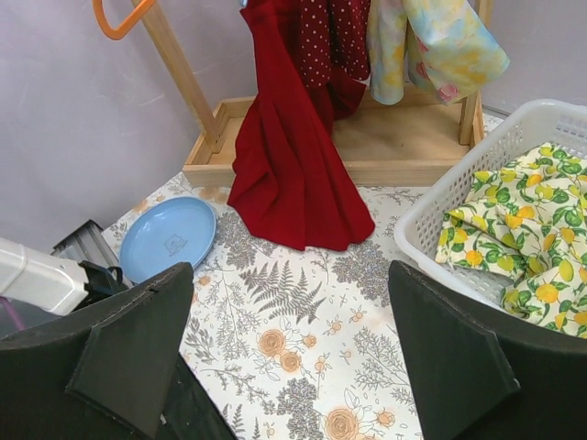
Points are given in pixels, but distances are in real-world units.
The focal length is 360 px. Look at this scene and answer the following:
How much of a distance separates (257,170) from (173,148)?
0.29m

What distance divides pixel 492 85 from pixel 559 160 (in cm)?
24.9

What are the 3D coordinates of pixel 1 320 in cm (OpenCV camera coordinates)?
(-56.0, 18.5, 68.3)

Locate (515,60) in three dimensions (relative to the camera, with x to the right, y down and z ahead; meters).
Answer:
(0.395, -0.291, 0.636)

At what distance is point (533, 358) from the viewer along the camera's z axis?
0.06 metres

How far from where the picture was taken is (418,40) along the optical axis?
40.1 cm

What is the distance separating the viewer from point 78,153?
28.06 inches

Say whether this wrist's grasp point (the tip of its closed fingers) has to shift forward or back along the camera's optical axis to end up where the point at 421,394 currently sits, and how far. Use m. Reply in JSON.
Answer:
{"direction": "back", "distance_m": 0.037}

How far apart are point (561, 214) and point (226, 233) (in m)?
0.52

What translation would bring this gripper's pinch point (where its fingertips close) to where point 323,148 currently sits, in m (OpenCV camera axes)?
(0.043, -0.126, 0.358)

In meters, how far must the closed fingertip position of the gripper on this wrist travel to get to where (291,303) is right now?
0.42

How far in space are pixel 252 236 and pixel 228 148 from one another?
0.27 metres

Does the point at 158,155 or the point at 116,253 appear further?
the point at 158,155

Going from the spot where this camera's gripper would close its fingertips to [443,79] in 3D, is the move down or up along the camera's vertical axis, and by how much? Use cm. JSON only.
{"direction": "up", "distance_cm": 20.1}

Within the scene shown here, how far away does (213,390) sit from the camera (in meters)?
0.51

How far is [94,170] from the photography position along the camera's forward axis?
0.75 metres

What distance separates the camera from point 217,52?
0.80 metres

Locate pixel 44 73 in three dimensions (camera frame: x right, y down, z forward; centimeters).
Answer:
(-43.1, -26.0, 61.6)

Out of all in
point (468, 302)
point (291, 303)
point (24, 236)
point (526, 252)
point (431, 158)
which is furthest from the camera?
point (24, 236)

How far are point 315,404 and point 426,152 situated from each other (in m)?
0.47

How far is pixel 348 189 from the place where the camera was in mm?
549

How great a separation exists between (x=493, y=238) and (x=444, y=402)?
47.0cm

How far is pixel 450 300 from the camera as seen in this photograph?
9.9 centimetres

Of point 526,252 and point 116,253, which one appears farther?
point 116,253

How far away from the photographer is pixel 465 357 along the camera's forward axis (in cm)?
8.3

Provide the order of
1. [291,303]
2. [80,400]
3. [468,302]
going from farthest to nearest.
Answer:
[291,303]
[468,302]
[80,400]

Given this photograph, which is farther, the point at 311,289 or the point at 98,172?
the point at 98,172
